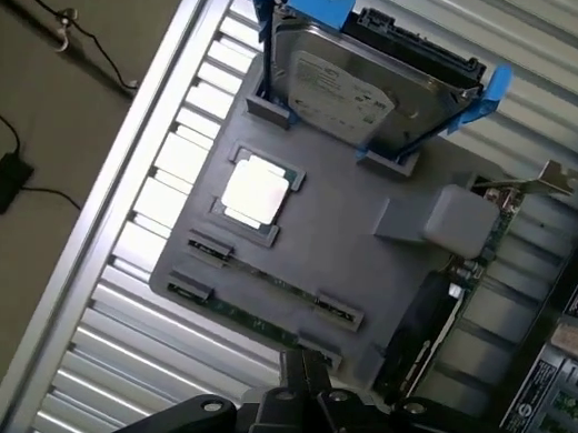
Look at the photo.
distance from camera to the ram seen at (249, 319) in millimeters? I'd estimate 340 millimetres.
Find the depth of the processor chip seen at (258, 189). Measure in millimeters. Roughly 329 millimetres.
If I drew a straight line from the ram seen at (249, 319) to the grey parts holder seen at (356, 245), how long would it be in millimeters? Best guess: 101 millimetres.
